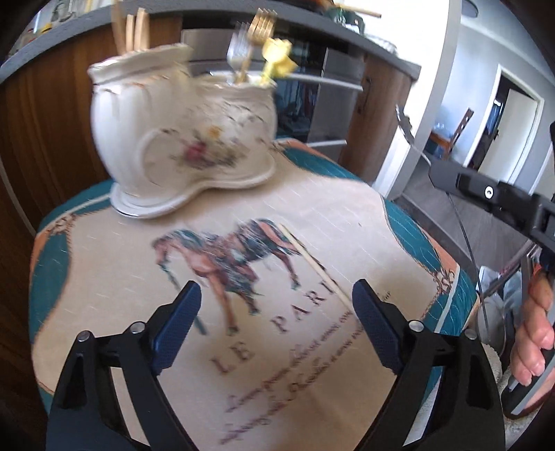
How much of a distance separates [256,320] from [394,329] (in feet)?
0.310

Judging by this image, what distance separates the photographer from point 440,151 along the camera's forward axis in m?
2.261

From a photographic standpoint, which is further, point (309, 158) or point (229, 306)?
point (309, 158)

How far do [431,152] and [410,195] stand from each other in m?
1.810

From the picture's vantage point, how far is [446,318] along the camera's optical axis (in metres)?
0.142

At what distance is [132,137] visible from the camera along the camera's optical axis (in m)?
0.113

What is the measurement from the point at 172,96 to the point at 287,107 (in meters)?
0.486

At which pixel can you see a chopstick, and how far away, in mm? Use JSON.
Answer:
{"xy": [313, 265], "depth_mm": 174}

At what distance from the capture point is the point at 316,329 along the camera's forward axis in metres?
0.136

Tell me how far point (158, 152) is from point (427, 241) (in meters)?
0.293

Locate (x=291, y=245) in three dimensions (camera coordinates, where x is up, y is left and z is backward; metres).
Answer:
(-0.015, -0.015, -0.186)

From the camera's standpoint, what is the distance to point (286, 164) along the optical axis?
0.279 meters

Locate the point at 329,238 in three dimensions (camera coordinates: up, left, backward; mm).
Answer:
(-10, -52, -197)

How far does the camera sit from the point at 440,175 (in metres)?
0.094

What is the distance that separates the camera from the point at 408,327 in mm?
65

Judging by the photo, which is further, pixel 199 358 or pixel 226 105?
pixel 226 105

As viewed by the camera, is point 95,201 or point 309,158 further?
point 309,158

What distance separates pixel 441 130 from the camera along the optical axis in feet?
7.125
